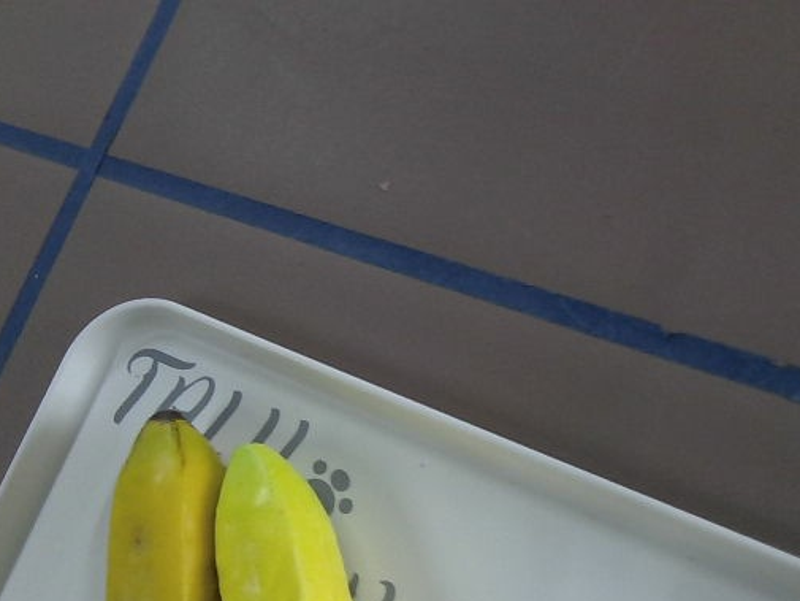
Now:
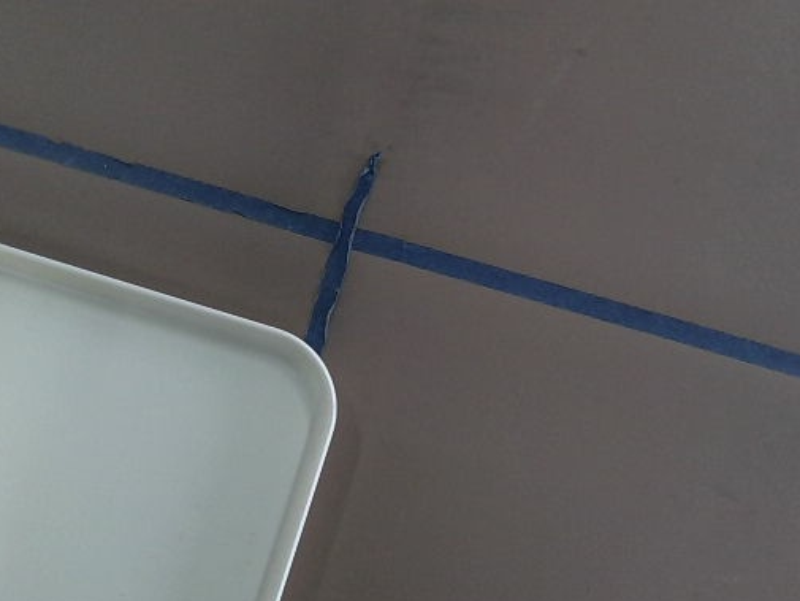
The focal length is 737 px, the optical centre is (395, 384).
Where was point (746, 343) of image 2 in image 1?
out of view
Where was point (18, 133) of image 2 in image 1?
[724, 351]
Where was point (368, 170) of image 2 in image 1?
out of view
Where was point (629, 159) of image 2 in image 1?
out of view
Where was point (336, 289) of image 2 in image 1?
out of view
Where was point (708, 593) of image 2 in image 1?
out of view
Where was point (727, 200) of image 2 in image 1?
out of view
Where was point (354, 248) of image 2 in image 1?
out of view
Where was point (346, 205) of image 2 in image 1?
out of view
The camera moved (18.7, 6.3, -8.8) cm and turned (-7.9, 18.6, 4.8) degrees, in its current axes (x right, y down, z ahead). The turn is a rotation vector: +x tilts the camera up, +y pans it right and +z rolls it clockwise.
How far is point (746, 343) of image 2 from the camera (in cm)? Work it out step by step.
In image 1: out of view, so can't triangulate
Estimated depth ≈ 32.5 cm
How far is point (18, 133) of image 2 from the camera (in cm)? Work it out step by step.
In image 1: (724, 351)
Lens distortion: small
With the camera's turn undone = (724, 351) rotated by (7.9, -18.6, -4.8) degrees = (461, 238)
Shift in x = 461 − 18 = 443 px
Pixels from centre = 461 − 395 = 66 px
Depth = (focal length × move right − pixels from centre × move ahead) ÷ shift = (737 × 18.7 − 66 × (-8.8)) ÷ 443 = (13781.9 − (-580.8)) ÷ 443 = 14362.7 ÷ 443 = 32.4 cm
